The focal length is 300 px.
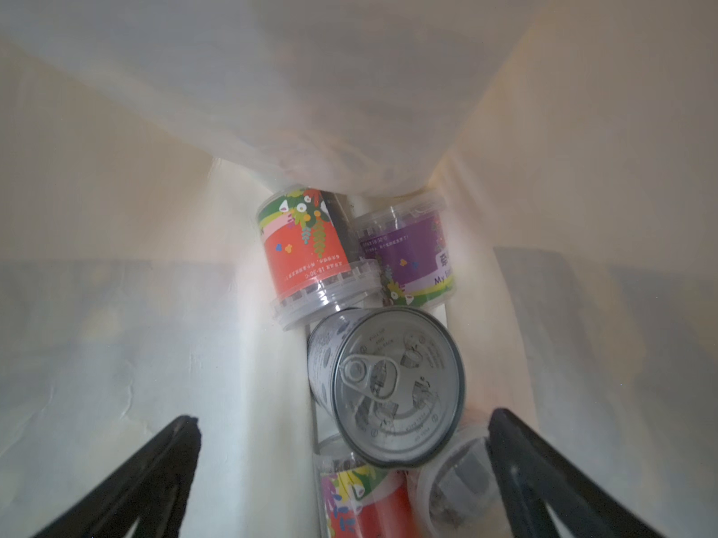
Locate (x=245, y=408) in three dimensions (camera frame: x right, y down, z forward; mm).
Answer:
(-73, 84, 193)

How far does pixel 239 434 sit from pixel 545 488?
0.172m

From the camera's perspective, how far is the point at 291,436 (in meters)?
0.202

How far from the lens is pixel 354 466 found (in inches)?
7.28

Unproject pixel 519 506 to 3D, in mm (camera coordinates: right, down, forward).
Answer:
(43, 60, 85)

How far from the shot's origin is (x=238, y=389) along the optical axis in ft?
0.637

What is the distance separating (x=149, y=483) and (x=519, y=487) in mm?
96

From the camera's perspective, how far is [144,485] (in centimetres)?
7.1

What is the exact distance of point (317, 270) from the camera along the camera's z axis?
7.01 inches

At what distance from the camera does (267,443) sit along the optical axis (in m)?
0.195

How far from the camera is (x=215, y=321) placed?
199 mm

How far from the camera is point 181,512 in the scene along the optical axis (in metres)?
0.086

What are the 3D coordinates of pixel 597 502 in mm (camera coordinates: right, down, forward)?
(47, 43, 63)

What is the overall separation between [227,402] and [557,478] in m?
0.178

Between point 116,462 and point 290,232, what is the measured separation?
0.481 ft

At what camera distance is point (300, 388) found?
0.691 feet
